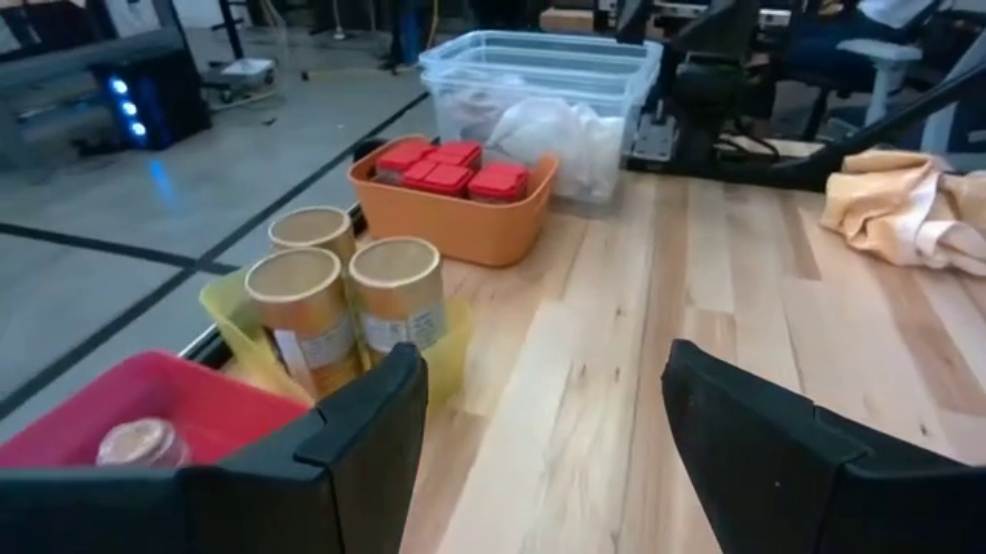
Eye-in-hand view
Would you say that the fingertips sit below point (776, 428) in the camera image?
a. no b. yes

a

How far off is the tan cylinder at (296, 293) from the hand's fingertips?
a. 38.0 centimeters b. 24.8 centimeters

b

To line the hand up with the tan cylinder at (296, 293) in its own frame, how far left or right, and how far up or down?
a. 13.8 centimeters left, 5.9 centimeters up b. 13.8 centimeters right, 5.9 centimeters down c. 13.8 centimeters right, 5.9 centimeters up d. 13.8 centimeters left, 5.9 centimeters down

d

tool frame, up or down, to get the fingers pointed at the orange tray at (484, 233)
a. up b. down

b

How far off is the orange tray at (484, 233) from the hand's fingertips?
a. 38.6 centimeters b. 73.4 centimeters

a

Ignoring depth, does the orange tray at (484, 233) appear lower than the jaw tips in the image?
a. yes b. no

b

